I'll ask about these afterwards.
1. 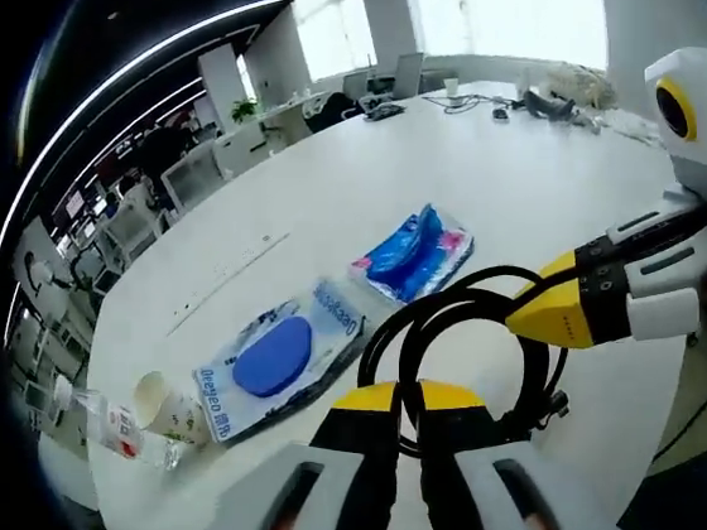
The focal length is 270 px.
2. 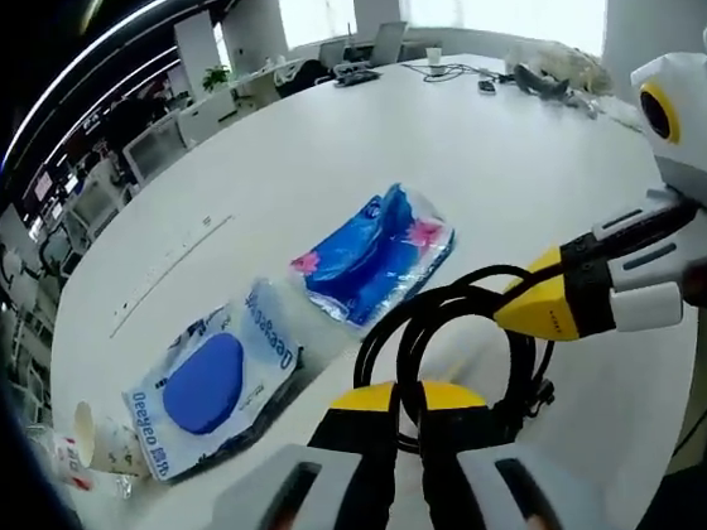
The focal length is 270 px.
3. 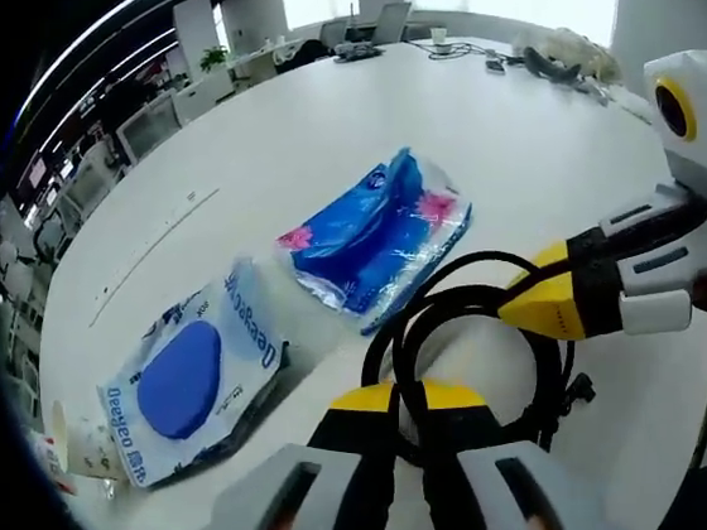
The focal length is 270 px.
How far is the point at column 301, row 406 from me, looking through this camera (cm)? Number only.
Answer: 14.3
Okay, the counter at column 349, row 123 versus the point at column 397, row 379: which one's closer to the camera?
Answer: point at column 397, row 379
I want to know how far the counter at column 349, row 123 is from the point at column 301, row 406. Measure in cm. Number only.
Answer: 34.9
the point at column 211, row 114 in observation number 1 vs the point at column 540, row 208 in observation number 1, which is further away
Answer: point at column 211, row 114 in observation number 1
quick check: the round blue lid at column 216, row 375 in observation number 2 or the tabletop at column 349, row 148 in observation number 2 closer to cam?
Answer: round blue lid
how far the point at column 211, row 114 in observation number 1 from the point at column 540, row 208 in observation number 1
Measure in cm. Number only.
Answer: 625.7
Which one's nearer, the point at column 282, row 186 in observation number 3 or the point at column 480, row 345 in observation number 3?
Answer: point at column 480, row 345 in observation number 3
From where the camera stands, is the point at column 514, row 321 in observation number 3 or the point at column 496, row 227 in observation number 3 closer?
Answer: point at column 514, row 321 in observation number 3
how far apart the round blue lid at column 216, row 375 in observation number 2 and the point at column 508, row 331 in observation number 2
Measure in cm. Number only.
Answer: 22.4
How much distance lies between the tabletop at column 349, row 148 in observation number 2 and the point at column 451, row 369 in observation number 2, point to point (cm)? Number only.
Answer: 36.5
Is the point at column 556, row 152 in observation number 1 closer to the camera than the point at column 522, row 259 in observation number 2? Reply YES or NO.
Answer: NO
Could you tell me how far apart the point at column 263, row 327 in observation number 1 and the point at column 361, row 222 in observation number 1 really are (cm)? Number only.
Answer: 21.4
